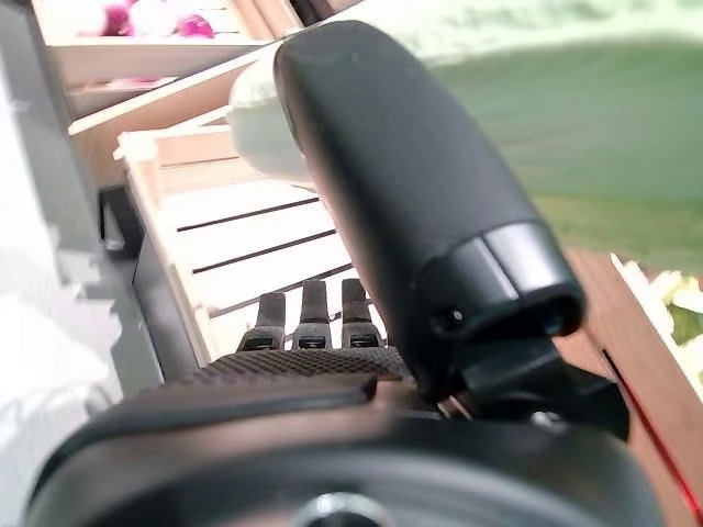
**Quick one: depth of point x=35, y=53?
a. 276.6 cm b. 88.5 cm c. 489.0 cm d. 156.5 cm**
b. 88.5 cm

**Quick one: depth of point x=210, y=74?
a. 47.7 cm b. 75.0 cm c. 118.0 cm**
a. 47.7 cm

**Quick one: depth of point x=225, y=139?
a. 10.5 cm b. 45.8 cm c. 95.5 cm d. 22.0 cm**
b. 45.8 cm

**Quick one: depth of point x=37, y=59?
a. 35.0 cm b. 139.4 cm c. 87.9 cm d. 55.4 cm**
c. 87.9 cm

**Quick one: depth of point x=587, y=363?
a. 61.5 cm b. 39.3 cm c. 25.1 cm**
b. 39.3 cm

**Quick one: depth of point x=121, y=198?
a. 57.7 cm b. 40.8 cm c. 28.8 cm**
a. 57.7 cm

